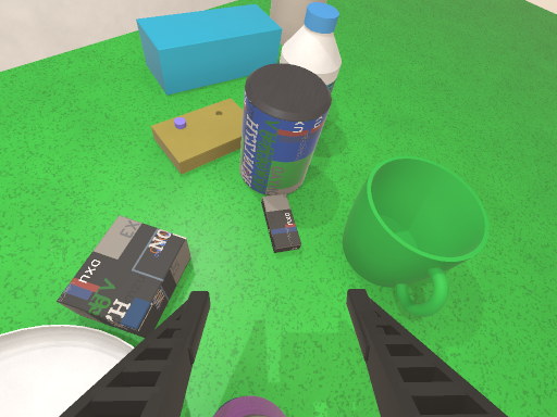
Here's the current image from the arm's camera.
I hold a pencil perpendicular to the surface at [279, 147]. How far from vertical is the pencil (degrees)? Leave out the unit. 90
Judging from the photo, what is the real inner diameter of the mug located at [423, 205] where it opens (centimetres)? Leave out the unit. 9.2
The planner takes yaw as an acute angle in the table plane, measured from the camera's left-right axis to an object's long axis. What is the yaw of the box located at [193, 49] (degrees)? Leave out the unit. 33
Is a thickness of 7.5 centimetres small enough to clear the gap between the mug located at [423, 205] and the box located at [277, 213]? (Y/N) N
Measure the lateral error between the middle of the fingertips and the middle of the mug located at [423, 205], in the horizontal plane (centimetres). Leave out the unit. 16.0
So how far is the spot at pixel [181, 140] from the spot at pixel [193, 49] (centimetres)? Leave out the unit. 12.2
